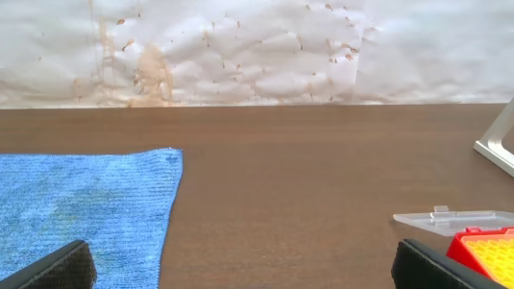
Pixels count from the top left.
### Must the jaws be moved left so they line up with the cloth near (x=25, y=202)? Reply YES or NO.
YES

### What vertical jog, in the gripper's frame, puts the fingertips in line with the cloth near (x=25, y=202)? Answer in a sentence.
Move the gripper 148 millimeters down.

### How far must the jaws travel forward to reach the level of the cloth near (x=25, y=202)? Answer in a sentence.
The cloth near (x=25, y=202) is 207 millimeters ahead.

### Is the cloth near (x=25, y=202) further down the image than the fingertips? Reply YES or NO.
NO.

